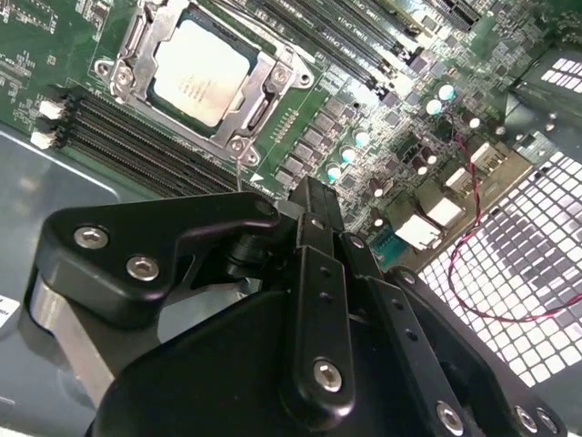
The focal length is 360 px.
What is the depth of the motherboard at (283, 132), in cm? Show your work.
True span: about 28.2 cm
Edge pixels: (25, 132), (505, 132)
Span in the image = 505 - 25 = 480 px
Distance from the camera = focal length * true span / span in the image = 360 * 28.2 / 480 = 21.1 cm
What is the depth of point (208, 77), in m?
0.19
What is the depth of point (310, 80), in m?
0.20
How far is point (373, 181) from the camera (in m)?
0.23
